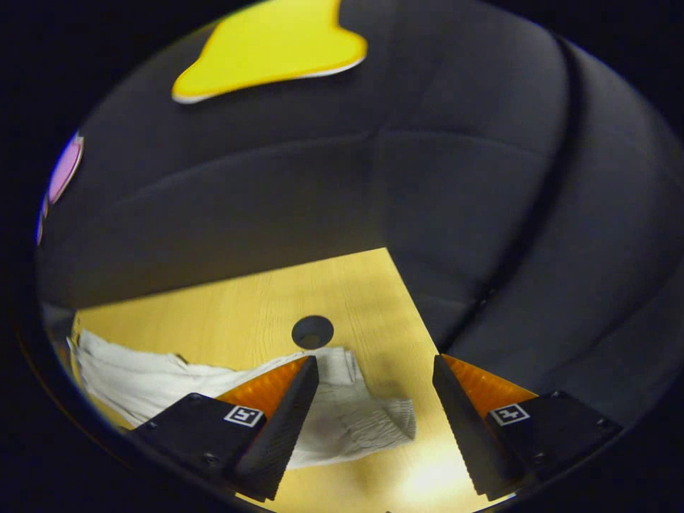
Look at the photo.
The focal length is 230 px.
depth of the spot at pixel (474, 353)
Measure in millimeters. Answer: 366 millimeters or so.
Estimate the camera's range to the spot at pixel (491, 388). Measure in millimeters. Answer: It's about 77 millimeters away.
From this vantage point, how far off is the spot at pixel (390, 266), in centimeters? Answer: 35.5 centimeters or so.
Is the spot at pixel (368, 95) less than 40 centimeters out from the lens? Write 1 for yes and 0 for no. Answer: 1
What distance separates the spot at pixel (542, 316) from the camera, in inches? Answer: Close to 9.6 inches.
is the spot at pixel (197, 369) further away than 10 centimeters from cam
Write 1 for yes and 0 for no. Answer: 1
